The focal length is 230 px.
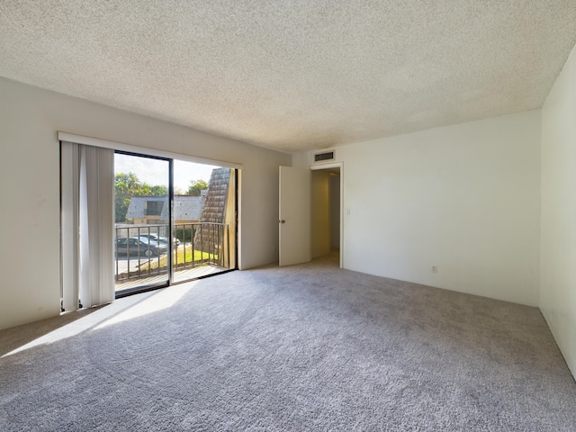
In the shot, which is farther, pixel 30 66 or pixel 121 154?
pixel 121 154

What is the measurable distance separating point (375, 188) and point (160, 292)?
3823mm

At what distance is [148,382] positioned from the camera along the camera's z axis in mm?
1559

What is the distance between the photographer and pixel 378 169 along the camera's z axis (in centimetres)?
406

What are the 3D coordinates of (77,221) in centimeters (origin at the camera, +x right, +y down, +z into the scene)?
(-242, 7, 263)

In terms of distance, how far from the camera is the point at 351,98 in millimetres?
2570

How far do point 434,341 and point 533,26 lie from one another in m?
2.45

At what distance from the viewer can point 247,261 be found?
4453mm

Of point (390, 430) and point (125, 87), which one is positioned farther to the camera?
point (125, 87)

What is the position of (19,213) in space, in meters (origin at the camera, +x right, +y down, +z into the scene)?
(-2.69, -0.02, 2.29)

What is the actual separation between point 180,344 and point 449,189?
12.7ft

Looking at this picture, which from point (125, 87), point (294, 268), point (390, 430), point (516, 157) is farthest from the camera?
point (294, 268)

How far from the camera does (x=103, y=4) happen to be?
138 cm

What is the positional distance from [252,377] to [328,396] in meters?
0.53

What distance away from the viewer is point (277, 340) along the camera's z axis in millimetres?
2045

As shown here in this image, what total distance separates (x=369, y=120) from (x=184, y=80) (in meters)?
2.36

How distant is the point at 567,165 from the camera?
1873 millimetres

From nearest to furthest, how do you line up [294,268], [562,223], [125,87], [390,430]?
[390,430], [562,223], [125,87], [294,268]

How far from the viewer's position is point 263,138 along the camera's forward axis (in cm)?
409

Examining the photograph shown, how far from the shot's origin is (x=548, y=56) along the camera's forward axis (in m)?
1.81

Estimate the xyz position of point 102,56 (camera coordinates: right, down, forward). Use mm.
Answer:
(-1512, -1300, 1860)

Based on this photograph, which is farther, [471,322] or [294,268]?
[294,268]

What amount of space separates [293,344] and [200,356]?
30.3 inches
